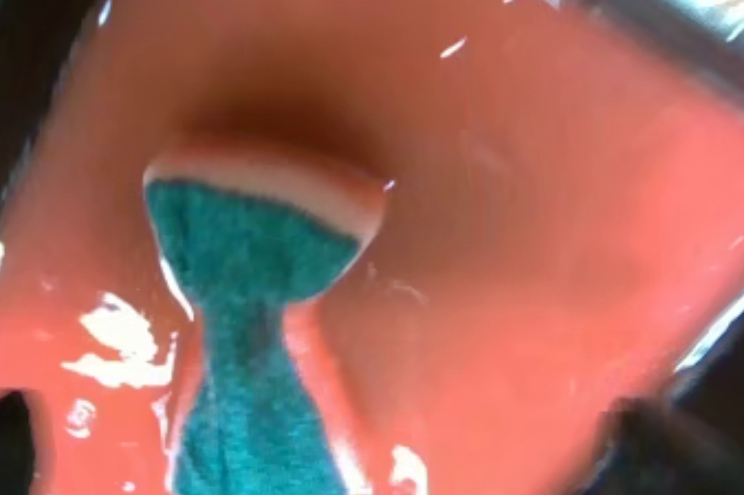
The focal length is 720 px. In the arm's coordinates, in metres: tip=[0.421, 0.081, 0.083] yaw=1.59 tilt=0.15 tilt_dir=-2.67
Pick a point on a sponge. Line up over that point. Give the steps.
Sponge: pixel (263, 210)
Spot straight below the gripper: (340, 244)
Gap right in the picture ≈ -0.016 m
Gap up in the picture ≈ 0.007 m
Picture right, in the arm's axes = (cos(yaw), sin(yaw)) = (cos(1.59), sin(1.59)) = (-0.019, 1.000)
Picture up, in the arm's axes = (-sin(yaw), cos(yaw)) = (-1.000, -0.019)
Move = gap right × picture right + gap up × picture up = -0.016 × (-0.019, 1.000) + 0.007 × (-1.000, -0.019) = (-0.007, -0.016) m
Target = tip + move = (0.421, 0.081) + (-0.007, -0.016) = (0.414, 0.065) m
Distance to move = √((-0.007)² + (-0.016)²) = 0.017 m
Lined up to begin with (within 0.02 m)? 0.017 < 0.02, so yes
